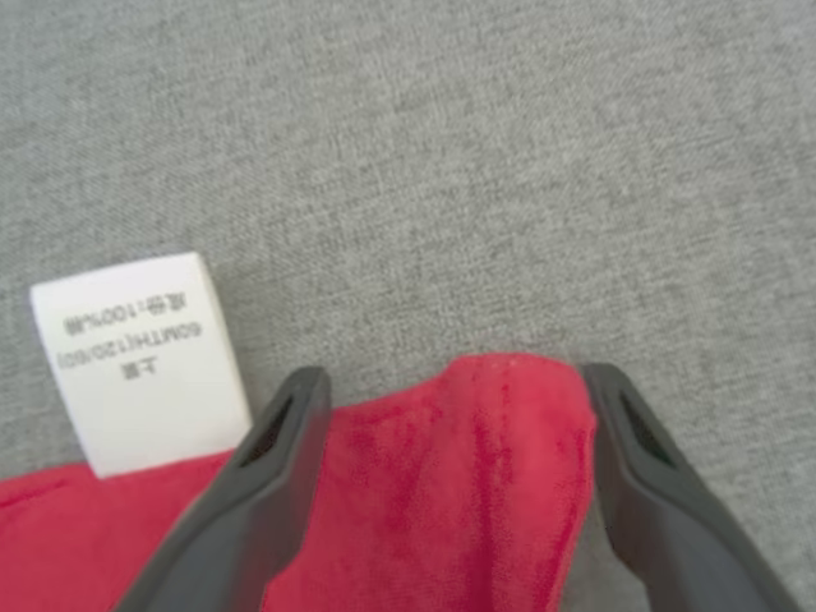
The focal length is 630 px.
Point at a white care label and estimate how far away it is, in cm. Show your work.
Location: (132, 326)
Endpoints: (58, 385), (229, 342)
Apparent size = sqrt((229 - 58)^2 + (385 - 342)^2) = 176 px
Physical size ≈ 2.6 cm
Depth = focal length * physical size / apparent size = 630 * 2.6 / 176 = 9.3 cm
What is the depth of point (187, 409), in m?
0.098
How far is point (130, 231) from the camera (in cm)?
11.6
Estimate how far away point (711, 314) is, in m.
0.102
